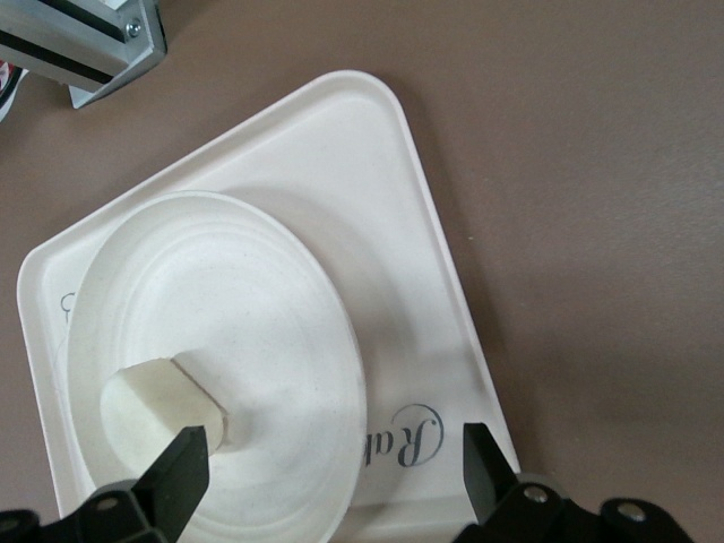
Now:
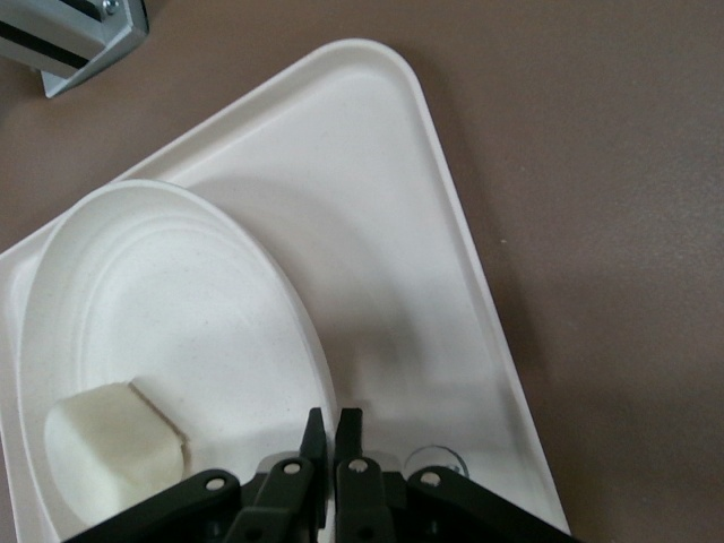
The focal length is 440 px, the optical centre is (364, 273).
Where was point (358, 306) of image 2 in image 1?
[353, 291]
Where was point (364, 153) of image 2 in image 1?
[357, 164]
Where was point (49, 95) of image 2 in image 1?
[76, 106]
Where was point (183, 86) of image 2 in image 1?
[200, 102]
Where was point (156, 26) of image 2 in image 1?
[173, 48]
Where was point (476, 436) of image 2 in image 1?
[449, 394]
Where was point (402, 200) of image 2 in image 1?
[388, 204]
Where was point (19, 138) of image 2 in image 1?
[48, 144]
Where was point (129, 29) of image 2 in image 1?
[150, 51]
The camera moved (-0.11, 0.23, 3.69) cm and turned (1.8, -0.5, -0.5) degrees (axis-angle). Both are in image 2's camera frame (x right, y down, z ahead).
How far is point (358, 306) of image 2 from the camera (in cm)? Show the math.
Match in image 1: (353, 291)
Lens distortion: small
Without the rotation = (353, 291) rotated by (-1.8, 0.5, 0.5) degrees = (357, 305)
Disparity in x = 357 - 358 = -1 px, too small to triangulate
Depth by eye ≈ 17.7 cm
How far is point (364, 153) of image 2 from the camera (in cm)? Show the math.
Match in image 1: (357, 164)
Lens distortion: small
Without the rotation = (357, 164) rotated by (-1.8, 0.5, 0.5) degrees = (362, 179)
Disparity in y = 179 - 153 = 26 px
Pixels from centre = 179 - 273 = -94 px
Depth = (focal length · move down - pixels from centre · move ahead) / disparity = (440 · 0.23 - (-94) · 3.69) / 26 = (101.2 - (-346.86)) / 26 = 448.06 / 26 = 17.2 cm
